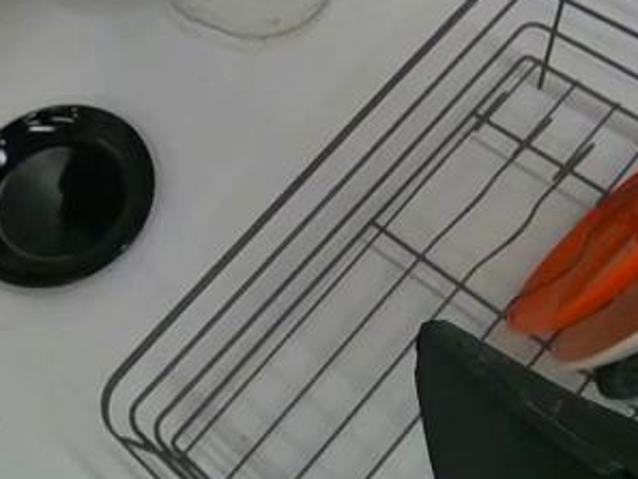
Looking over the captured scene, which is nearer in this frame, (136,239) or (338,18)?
(136,239)

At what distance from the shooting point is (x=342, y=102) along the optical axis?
0.63 m

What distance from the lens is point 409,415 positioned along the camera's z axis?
52.7cm

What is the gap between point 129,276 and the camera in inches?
22.77

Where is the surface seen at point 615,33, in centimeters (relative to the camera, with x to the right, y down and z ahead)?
(21.2, -15.0, 64.6)

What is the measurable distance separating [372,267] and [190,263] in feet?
0.41

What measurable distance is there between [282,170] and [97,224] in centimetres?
13.7

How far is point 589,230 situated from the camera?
535mm

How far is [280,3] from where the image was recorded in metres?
0.68

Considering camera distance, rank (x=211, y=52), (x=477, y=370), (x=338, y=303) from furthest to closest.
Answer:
1. (x=211, y=52)
2. (x=338, y=303)
3. (x=477, y=370)

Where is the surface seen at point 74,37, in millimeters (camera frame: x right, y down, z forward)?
(-201, -166, 675)

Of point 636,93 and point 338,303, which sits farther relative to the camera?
point 636,93

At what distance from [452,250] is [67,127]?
0.958 ft

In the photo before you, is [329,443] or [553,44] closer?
[329,443]

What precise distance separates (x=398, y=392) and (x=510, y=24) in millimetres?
297

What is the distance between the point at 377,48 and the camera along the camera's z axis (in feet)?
2.14

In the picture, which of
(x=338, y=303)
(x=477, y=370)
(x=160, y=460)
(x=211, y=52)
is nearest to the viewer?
(x=477, y=370)

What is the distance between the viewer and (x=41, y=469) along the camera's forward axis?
52.2 cm

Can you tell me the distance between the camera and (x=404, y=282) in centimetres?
56.6

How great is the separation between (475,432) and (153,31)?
1.988ft

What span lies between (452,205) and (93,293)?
0.25m

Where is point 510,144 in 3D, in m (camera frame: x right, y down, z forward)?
(0.130, -0.065, 0.609)

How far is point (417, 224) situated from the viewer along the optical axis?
1.919ft
